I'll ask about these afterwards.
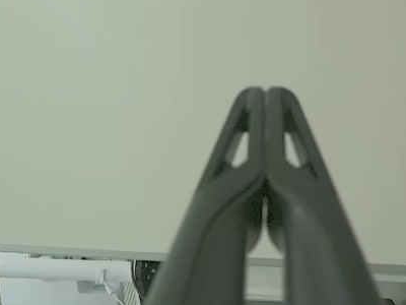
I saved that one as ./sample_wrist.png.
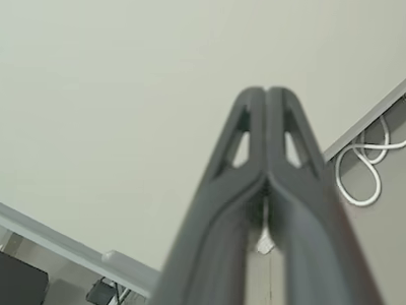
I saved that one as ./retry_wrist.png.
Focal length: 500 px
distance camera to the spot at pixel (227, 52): 30.2 inches.
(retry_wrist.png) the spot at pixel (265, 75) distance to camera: 30.8 inches.
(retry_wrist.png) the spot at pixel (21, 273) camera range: 93.6 inches.
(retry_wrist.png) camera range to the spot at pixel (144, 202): 38.5 inches.
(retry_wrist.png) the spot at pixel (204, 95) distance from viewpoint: 32.2 inches.
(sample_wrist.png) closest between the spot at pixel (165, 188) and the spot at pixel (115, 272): The spot at pixel (165, 188).
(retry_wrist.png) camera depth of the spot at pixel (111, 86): 32.3 inches.
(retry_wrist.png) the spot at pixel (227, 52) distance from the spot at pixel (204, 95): 3.5 inches.
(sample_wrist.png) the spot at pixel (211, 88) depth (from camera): 31.9 inches.
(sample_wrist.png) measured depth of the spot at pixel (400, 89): 30.0 inches.
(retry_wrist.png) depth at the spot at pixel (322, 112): 32.5 inches.
